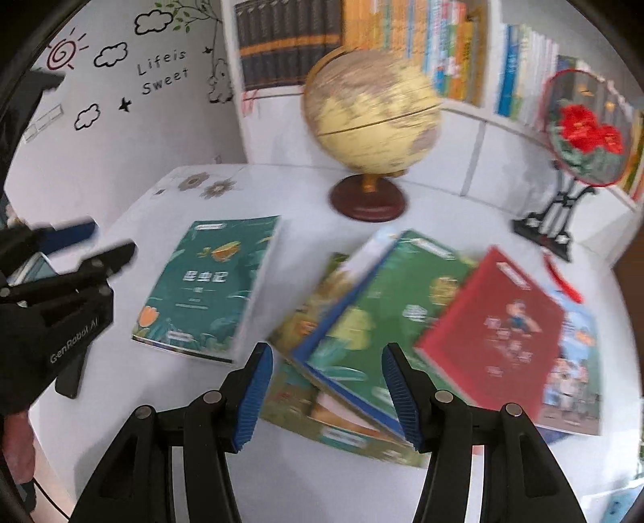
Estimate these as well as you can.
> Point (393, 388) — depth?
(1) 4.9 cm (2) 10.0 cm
2
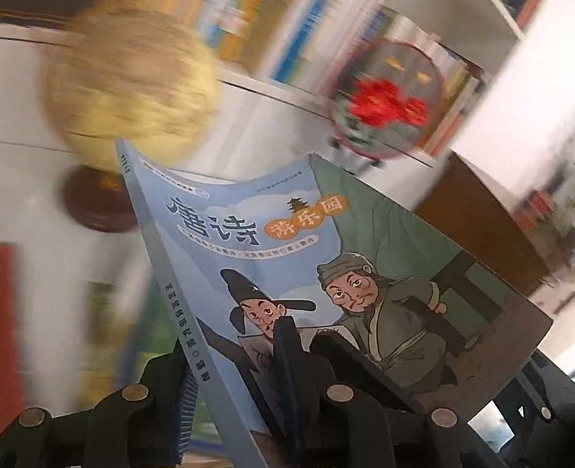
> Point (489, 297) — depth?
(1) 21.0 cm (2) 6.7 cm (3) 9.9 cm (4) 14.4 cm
4
